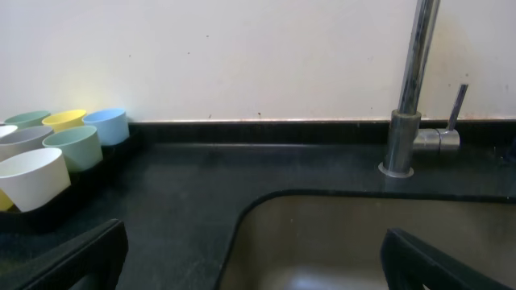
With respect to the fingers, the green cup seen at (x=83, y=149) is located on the left.
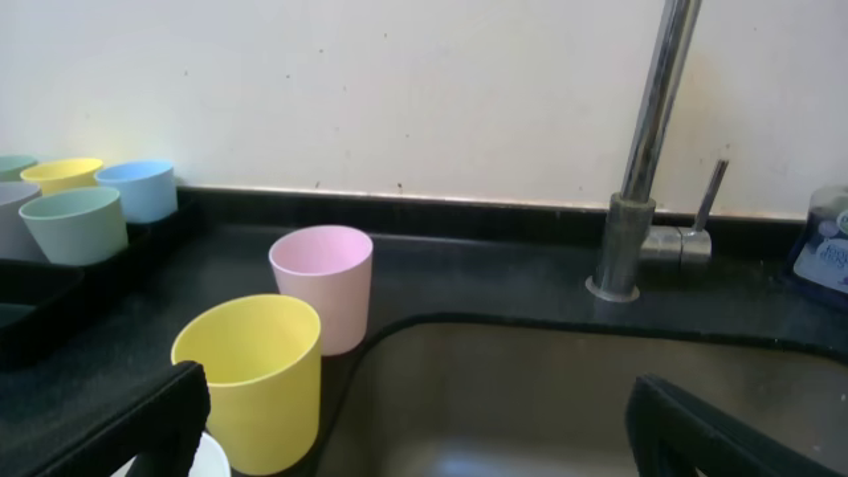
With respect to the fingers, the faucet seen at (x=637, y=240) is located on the right.
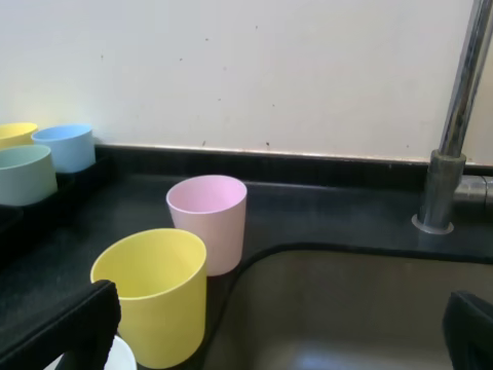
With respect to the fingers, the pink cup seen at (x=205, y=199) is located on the left.
